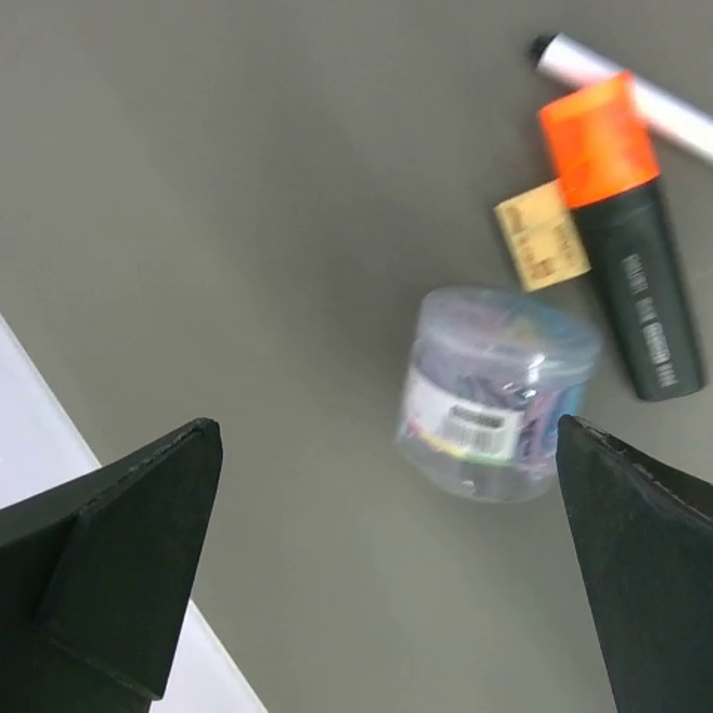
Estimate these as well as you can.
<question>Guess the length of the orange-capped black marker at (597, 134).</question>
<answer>Maybe 10.3cm.</answer>
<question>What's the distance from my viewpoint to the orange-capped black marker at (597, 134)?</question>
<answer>I'd estimate 17.1cm.</answer>
